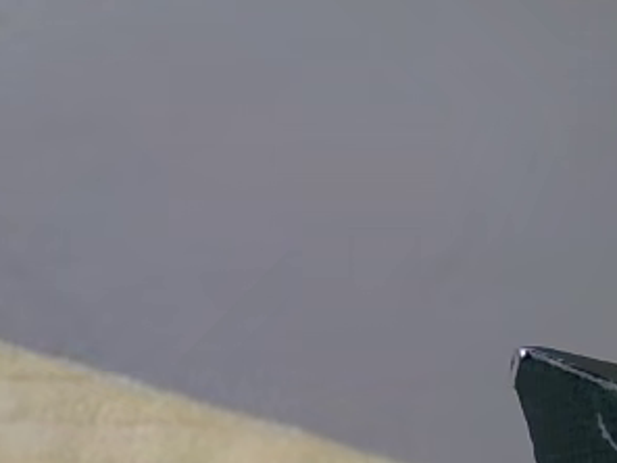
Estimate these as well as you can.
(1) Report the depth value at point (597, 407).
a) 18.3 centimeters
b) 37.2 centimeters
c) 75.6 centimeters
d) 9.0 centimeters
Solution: d
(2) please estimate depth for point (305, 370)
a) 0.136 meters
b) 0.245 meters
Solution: b
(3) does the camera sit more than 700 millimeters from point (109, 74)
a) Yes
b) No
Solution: b
